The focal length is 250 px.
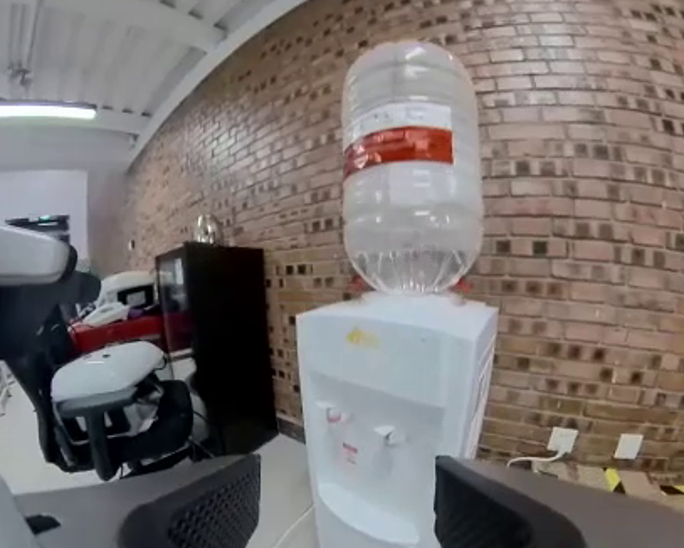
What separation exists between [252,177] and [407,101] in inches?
44.51

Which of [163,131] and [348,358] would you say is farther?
[163,131]

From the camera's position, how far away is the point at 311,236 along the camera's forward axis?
109.9cm

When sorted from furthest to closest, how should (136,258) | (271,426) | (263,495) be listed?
(136,258) > (271,426) > (263,495)

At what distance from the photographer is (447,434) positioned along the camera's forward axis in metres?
0.262

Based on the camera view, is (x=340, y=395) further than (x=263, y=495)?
No

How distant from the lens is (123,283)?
116.3 cm

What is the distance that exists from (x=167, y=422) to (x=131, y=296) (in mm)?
904

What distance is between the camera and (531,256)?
2.165 ft

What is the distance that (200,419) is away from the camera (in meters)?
0.964

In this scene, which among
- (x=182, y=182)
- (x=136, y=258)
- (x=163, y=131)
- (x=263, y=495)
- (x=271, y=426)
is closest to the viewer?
(x=263, y=495)

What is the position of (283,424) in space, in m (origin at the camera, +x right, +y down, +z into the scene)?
(-0.338, 0.830, 1.234)

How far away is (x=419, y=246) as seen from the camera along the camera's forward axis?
1.187 ft

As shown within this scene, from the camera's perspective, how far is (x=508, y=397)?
67.4 cm

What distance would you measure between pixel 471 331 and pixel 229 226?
56.90 inches

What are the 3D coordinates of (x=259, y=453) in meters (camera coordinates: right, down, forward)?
(-0.442, 0.913, 1.073)

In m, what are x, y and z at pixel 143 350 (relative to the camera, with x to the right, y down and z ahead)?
(-0.693, 0.234, 0.723)

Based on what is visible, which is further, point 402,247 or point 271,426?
point 271,426

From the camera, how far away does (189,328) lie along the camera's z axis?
0.934m

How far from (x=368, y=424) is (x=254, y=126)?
4.872ft

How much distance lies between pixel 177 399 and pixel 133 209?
2756mm

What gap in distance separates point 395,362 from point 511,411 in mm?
693

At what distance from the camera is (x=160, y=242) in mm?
2031
